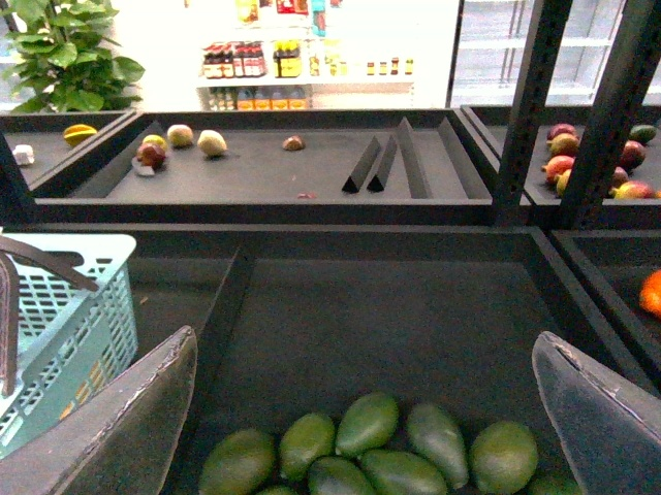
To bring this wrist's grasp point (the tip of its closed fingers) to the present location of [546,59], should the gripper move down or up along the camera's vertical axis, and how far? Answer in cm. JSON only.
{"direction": "up", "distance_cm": 33.0}

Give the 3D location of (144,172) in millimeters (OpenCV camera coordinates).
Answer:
(-557, -237, 1218)

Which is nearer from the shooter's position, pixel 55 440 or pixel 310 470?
pixel 55 440

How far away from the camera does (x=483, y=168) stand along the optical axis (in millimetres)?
1079

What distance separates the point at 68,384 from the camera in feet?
1.443

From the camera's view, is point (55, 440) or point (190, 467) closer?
point (55, 440)

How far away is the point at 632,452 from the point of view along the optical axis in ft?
0.235

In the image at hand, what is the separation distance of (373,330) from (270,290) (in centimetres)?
21.3

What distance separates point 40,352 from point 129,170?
1.012 metres

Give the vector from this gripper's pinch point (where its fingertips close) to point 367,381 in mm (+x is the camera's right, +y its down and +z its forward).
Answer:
(43, 162, 486)

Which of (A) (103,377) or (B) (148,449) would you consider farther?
(A) (103,377)

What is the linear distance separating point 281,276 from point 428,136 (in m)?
0.923

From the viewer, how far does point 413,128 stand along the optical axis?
1.518 meters

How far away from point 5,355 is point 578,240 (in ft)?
2.877

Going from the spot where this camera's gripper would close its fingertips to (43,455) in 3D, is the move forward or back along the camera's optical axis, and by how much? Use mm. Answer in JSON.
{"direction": "back", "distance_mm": 39}

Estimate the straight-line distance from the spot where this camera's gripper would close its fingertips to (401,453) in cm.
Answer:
43.3

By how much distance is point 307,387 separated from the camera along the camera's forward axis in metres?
0.579

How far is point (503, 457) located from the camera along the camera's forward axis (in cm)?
44.2

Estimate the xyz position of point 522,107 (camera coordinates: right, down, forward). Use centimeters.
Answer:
(32.5, -24.7, 69.5)

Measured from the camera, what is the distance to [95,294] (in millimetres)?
469

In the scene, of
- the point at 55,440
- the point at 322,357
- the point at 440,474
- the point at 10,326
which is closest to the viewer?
the point at 55,440

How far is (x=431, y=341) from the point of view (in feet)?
2.144

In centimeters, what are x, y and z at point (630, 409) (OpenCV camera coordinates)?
(5.3, 2.8, 7.2)

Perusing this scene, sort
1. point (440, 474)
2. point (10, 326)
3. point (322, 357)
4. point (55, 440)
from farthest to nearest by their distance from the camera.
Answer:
1. point (322, 357)
2. point (440, 474)
3. point (10, 326)
4. point (55, 440)

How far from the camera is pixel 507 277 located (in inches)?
31.16

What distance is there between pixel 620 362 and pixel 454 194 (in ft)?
2.049

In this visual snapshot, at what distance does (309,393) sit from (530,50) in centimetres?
62.9
